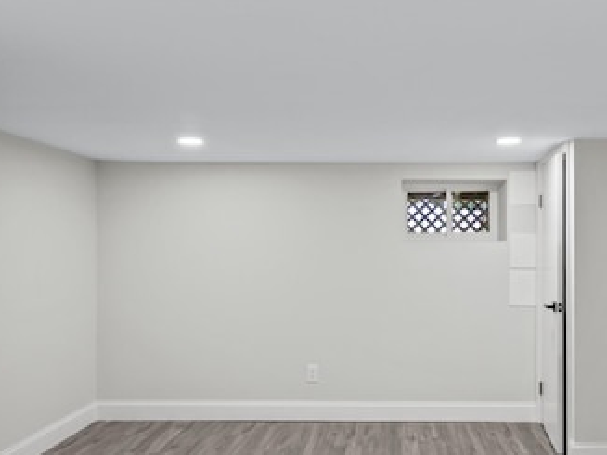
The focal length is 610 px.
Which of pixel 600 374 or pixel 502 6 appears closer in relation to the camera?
pixel 502 6

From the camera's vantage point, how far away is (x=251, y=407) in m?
5.01

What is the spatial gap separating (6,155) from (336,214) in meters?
2.31

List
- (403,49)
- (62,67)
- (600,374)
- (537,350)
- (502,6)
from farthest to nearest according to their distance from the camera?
(537,350) → (600,374) → (62,67) → (403,49) → (502,6)

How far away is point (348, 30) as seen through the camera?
6.70ft

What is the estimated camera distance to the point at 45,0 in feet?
6.40

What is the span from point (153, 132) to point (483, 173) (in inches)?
100

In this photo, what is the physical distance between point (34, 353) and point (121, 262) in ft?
3.62

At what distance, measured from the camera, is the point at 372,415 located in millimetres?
4861

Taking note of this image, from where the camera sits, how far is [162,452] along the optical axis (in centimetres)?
431

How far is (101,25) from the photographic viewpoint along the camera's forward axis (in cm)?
212

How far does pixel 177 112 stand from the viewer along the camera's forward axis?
3369mm

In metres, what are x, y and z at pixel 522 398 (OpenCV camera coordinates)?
(1.80, 1.40, 4.67)

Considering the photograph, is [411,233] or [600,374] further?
[411,233]

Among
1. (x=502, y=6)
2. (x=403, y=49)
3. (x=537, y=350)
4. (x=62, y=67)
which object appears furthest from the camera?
(x=537, y=350)

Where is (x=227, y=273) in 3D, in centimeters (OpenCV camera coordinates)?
(-61, 40, 513)

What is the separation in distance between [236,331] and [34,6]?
136 inches

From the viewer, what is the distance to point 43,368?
14.8ft

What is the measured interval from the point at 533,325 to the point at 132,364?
333 cm

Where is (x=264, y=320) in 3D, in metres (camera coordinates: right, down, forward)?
(-0.31, 0.78, 5.07)

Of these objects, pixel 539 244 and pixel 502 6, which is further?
pixel 539 244

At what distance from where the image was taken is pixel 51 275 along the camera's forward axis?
4.64 m

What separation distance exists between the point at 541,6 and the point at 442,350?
3.47m
